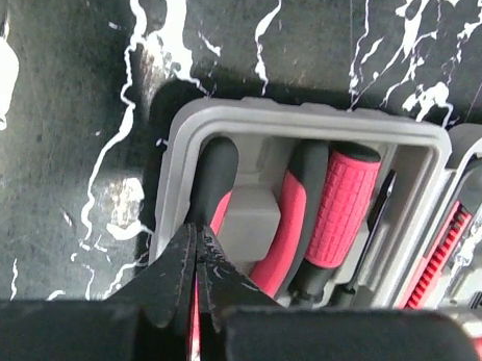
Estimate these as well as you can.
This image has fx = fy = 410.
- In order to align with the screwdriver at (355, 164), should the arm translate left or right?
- Right.
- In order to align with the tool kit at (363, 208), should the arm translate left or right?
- Right.
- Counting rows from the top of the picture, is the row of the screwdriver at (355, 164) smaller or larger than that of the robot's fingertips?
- Smaller.
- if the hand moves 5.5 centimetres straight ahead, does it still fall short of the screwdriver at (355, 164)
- No.
